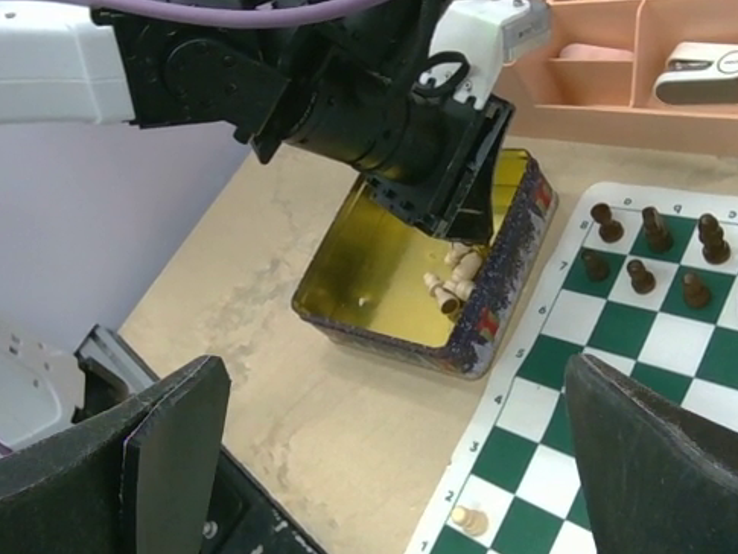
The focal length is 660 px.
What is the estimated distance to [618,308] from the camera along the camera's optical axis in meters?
0.44

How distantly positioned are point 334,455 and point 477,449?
0.13 m

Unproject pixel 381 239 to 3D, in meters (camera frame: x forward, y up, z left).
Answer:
(0.608, 0.034, -0.012)

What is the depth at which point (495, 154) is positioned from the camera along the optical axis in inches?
17.34

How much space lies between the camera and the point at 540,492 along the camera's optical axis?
407 millimetres

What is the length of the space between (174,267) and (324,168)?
0.23 m

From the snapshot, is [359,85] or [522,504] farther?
[522,504]

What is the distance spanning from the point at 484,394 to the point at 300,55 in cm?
26.3

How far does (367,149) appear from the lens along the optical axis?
382 millimetres

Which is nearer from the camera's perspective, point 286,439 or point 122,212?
point 286,439

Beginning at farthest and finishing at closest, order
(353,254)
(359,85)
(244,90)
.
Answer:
(353,254) → (359,85) → (244,90)

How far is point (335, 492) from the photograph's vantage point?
50.1 cm

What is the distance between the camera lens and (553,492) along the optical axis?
403 mm

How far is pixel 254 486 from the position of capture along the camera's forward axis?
1.795 ft

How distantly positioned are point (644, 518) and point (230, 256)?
0.68 metres

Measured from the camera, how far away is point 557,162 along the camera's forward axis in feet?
1.77

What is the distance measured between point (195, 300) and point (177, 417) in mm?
644

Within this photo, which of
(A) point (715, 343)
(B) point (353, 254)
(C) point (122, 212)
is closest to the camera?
(A) point (715, 343)

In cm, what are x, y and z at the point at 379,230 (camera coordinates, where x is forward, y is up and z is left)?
(61.2, 4.2, -1.0)

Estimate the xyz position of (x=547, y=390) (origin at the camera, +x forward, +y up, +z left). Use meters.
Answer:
(0.440, -0.077, -0.121)

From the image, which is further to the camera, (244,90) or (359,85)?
(359,85)

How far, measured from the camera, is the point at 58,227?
29.74 inches

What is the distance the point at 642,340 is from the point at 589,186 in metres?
0.14
